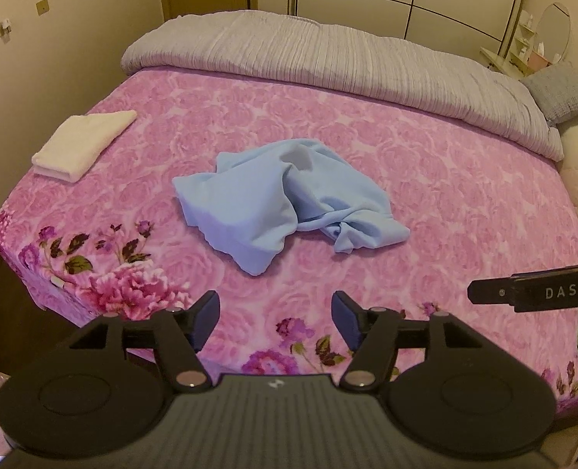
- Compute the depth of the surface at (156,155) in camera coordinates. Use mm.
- 701 millimeters
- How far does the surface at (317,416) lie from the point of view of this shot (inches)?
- 2.0 inches
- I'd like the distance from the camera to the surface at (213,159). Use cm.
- 70.7 centimeters
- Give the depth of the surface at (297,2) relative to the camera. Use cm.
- 164.9 centimeters
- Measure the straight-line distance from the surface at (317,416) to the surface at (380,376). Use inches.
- 0.8 inches
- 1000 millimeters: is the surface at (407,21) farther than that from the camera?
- Yes
